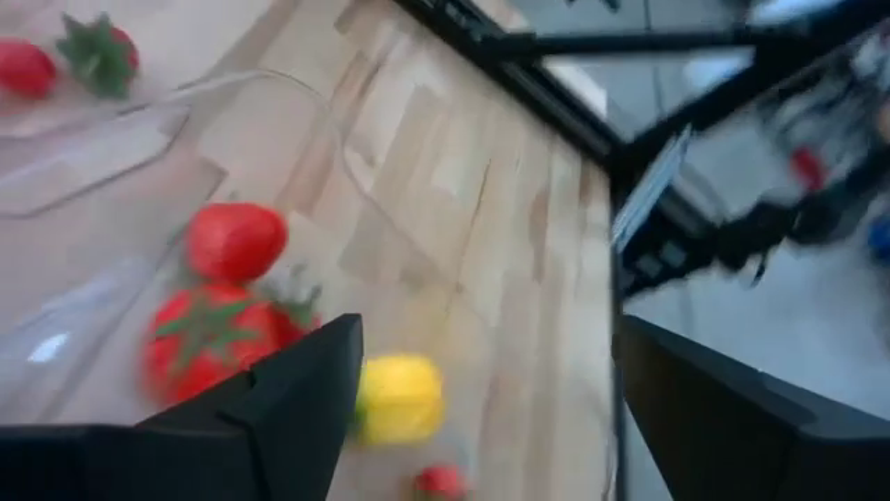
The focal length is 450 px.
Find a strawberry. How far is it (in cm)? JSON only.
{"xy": [234, 240], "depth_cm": 22.2}
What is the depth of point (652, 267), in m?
0.689
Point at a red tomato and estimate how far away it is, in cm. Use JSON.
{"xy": [209, 334], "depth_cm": 19.0}
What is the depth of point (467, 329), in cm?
34.2
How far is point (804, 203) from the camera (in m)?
0.601
